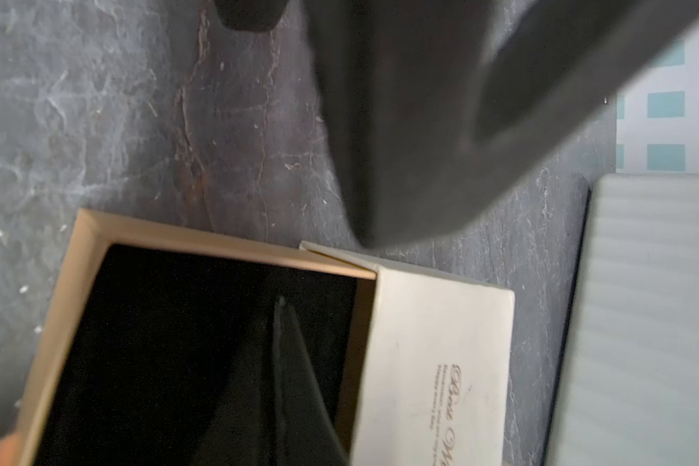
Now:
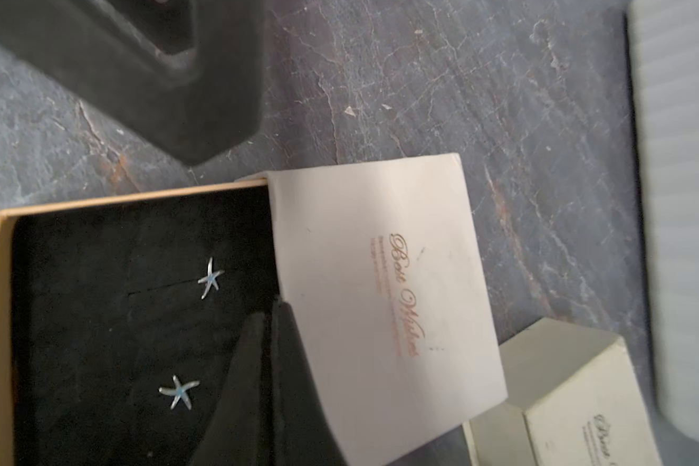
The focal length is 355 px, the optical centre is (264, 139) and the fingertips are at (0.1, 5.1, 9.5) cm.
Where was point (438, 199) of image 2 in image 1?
[491, 336]
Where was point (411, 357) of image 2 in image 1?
out of view
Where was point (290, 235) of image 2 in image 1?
[382, 344]
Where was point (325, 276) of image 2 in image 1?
[397, 399]
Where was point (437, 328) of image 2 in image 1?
out of view
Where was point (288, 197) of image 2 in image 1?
[387, 300]
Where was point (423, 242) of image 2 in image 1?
[472, 379]
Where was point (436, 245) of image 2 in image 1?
[479, 384]
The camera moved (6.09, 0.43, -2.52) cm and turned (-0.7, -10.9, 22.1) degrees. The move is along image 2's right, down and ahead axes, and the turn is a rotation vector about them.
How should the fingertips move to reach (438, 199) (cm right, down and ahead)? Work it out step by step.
In image 1: (491, 336)
Lens distortion: small
Without the rotation = (491, 336) rotated by (0.7, 10.9, -22.1) degrees = (670, 234)
Shift in x = 670 − 438 = 232 px
Pixels from centre = 670 − 264 = 406 px
Depth = (focal length × move right − pixels from centre × move ahead) / shift = (355 × 6.09 − 406 × (-2.52)) / 232 = (2161.95 − (-1023.12)) / 232 = 3185.07 / 232 = 13.7 cm
Right of the camera = (x − centre x) × depth / focal length = (438 − 264) × 13.7 / 355 = 6.7 cm
Down from the camera = (y − centre y) × depth / focal length = (199 − 139) × 13.7 / 355 = 2.3 cm
Offset = (right, down, depth) − fingertips = (6.7, 2.3, 13.7) − (0.1, 5.1, 9.5) = (6.6, -2.8, 4.2) cm
If I closed now, would that point be between the fingertips? no
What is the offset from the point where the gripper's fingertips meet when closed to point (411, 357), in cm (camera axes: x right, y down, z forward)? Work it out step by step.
In image 1: out of view, so can't triangulate
Estimated depth ≈ 12.3 cm
Right of the camera ≈ 5.1 cm
Down from the camera ≈ 7.1 cm
Offset = (right, down, depth) − fingertips = (5.1, 7.1, 12.3) − (0.1, 5.1, 9.5) = (5.0, 2.0, 2.8) cm
If I closed now, would that point be between the fingertips? no
